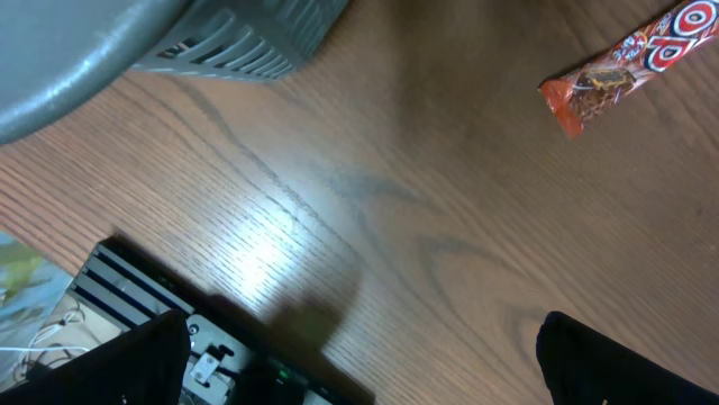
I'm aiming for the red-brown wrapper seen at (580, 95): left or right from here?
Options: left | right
right
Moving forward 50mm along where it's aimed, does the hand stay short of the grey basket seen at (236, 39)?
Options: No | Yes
Yes
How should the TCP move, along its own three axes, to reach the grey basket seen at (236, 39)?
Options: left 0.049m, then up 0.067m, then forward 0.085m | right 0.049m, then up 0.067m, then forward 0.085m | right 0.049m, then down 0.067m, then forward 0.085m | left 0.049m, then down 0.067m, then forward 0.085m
left 0.049m, then up 0.067m, then forward 0.085m
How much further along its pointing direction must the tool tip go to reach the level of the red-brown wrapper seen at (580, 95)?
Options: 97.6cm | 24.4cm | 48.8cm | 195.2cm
24.4cm
